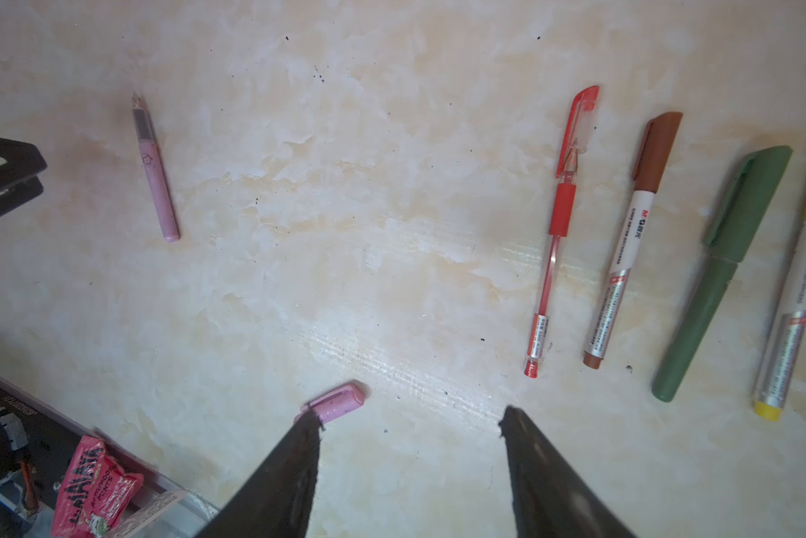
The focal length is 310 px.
Suppose a laser rangefinder on the camera measures both. Which reflection returns later, the lilac-pink pen at (150, 155) or the green pen at (745, 202)?
A: the green pen
B: the lilac-pink pen
B
In a depth map from this camera where larger values mean farther, would the lilac-pink pen at (150, 155) have a smaller value than the green pen at (745, 202)?
A: yes
B: no
B
If a spotlight sweeping sideways lit the green pen at (745, 202) first and then the pink pen at (581, 119), which way was it moving, left or right?
A: right
B: left
B
Should someone push the green pen at (745, 202) rightward, as the camera sees it, to bring it within the gripper's reach?
A: no
B: yes
A
Suppose the pink pen at (581, 119) is centered in the frame; which way should the camera turn to center the lilac-pink pen at (150, 155) instead, left or right?
A: left
B: right
A
